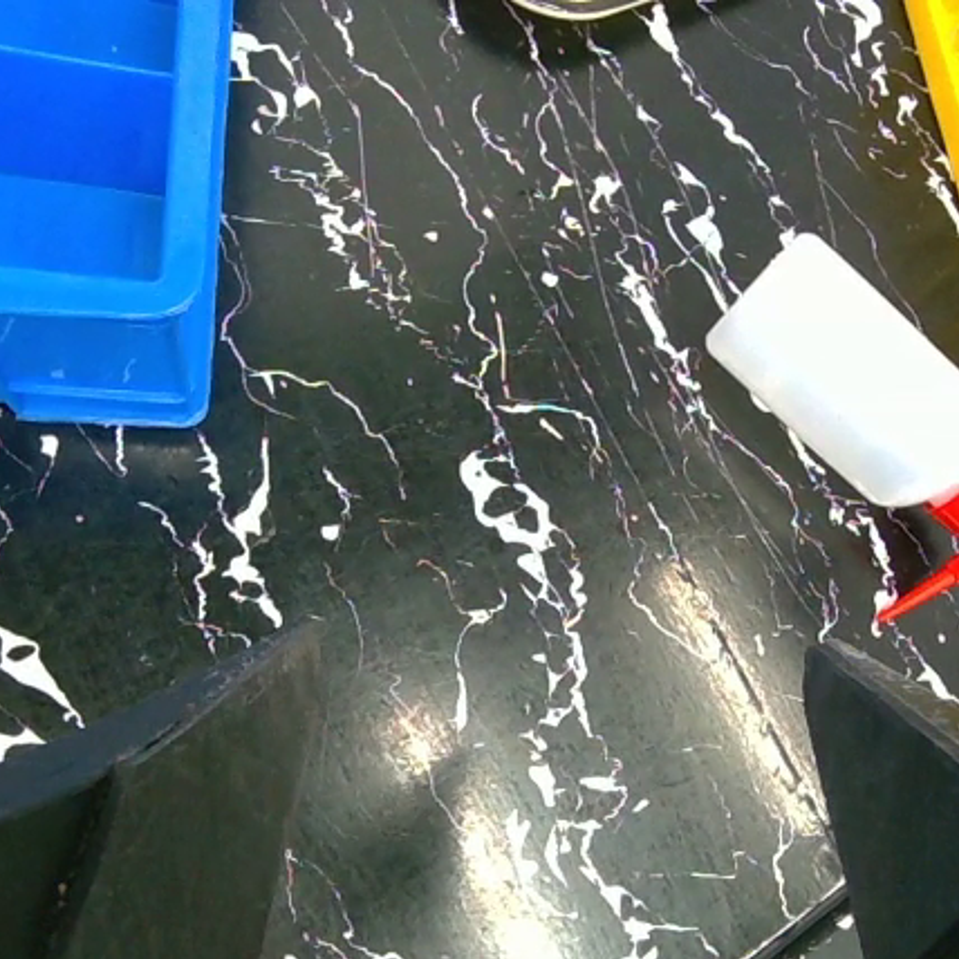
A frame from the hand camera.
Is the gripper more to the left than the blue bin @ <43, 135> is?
no
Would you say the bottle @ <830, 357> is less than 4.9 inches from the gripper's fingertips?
no
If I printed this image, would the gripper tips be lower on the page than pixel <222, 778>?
No.
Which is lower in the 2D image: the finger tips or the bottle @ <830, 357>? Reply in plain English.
In the 2D image, the finger tips appear lower than the bottle @ <830, 357>.
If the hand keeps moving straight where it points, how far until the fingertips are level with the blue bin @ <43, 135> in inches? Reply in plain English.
The axial distance from the jaws to the blue bin @ <43, 135> is 7.5 inches.
